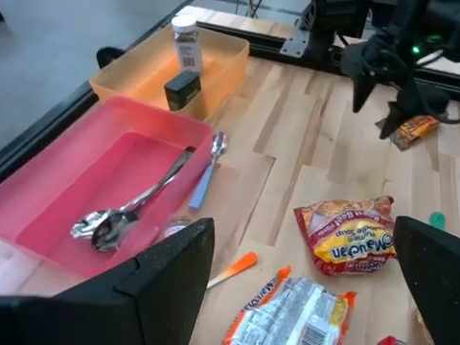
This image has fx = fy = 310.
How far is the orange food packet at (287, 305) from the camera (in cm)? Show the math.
Actual size ~ 11.9 cm
Edge pixels: (245, 305), (353, 305)
Size in the image = 353 - 245 = 108 px
Depth = focal length * actual size / size in the image = 310 * 11.9 / 108 = 34.2 cm
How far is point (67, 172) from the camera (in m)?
0.456
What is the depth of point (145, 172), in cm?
48.0
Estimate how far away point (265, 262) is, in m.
0.399
